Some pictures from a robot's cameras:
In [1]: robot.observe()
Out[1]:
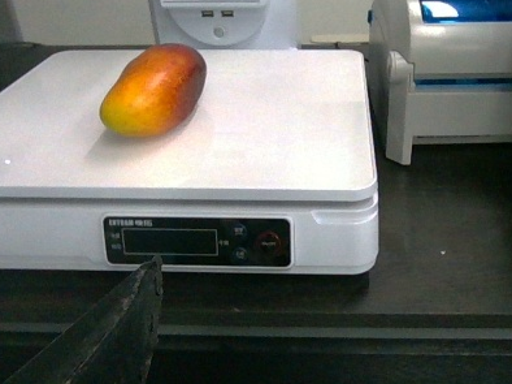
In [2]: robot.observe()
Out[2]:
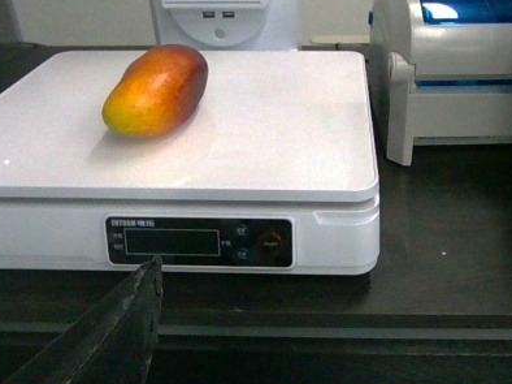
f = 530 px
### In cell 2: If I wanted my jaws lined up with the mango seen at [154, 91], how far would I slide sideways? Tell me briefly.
0.138m left or so.

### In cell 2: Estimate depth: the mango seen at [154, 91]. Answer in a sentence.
Its depth is about 0.396m.

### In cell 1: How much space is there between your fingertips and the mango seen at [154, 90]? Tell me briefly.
Approximately 0.332m.

